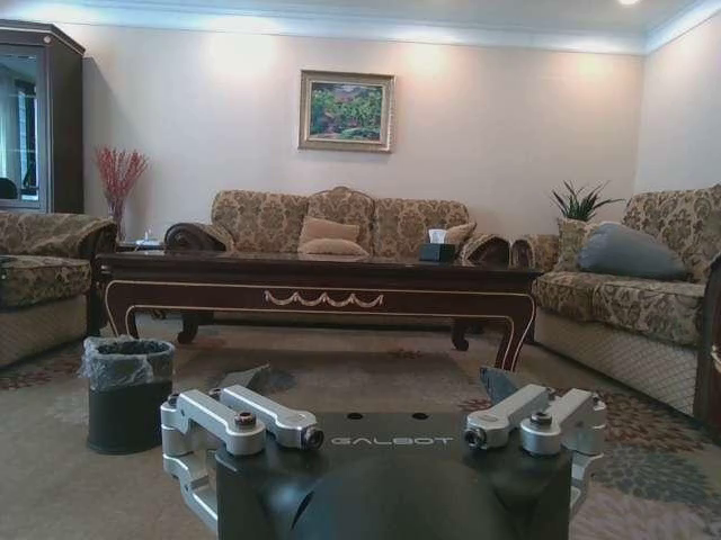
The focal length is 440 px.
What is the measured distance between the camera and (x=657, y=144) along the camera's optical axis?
3.659 meters

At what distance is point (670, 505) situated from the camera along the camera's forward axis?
1030mm

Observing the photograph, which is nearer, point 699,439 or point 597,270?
point 699,439

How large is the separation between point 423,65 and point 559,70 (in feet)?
3.943

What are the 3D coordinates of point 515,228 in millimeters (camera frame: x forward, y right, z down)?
(3883, 1418, -391)

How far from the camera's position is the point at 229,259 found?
164.4 cm

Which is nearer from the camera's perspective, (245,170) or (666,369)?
(666,369)

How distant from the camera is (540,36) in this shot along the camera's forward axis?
3781 mm

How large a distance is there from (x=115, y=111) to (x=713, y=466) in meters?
4.331

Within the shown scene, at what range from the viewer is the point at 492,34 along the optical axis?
376.3 cm

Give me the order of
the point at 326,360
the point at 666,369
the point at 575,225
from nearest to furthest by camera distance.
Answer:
the point at 666,369 < the point at 326,360 < the point at 575,225

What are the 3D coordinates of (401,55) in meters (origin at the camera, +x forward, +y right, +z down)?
(3.750, 0.401, -1.864)

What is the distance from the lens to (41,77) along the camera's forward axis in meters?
3.239

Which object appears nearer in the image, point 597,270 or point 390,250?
point 597,270

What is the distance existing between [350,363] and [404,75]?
107.02 inches

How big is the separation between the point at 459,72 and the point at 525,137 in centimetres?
81.0

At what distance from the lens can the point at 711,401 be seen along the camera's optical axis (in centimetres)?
136.0

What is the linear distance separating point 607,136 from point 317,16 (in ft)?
8.987

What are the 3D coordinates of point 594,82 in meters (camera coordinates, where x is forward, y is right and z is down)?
(3.835, 2.105, -1.678)

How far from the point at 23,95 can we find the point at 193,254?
2639 millimetres

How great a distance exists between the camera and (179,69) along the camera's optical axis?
368.1 centimetres

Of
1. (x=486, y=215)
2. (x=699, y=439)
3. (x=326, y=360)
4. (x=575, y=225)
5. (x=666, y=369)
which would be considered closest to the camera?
(x=699, y=439)

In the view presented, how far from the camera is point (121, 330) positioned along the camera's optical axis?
1.688m
